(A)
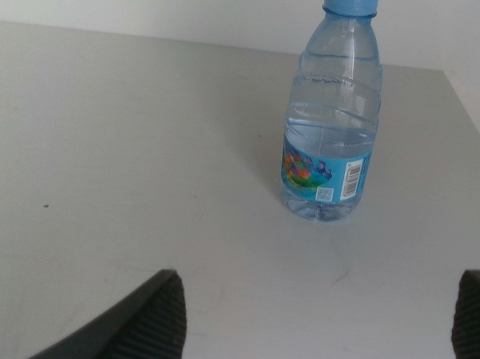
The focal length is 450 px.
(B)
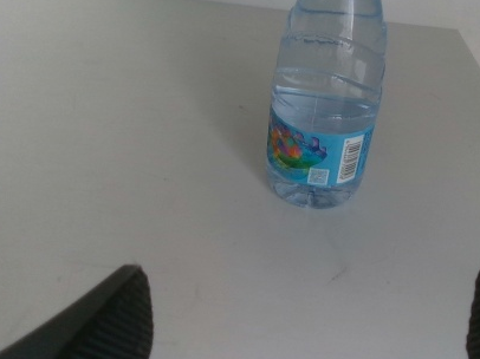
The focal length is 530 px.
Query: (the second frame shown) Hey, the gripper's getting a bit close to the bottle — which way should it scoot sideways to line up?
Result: right
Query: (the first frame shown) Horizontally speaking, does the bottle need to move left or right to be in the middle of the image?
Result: left
